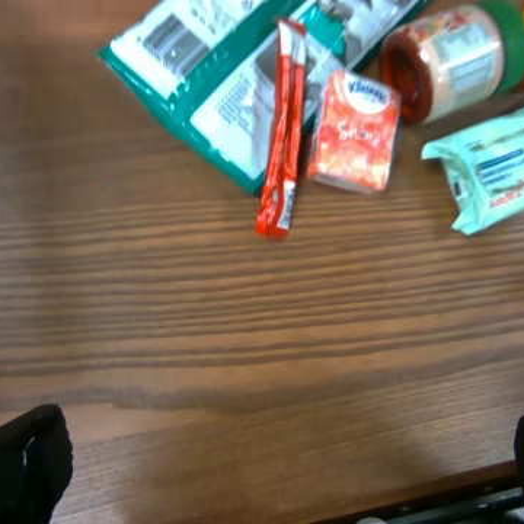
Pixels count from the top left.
[request] the barcode at (173, 44) how wide
Give it in centimeters. Format: JSON
[reply] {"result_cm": 3.6}
[request] Give me the depth of the green packet at (513, 160). Give it in centimeters. Format: JSON
[reply] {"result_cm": 34.7}
[request] From where this photo was taken, how far away is the green lid at (520, 53) in centimeters? Format: JSON
[reply] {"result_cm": 31.4}
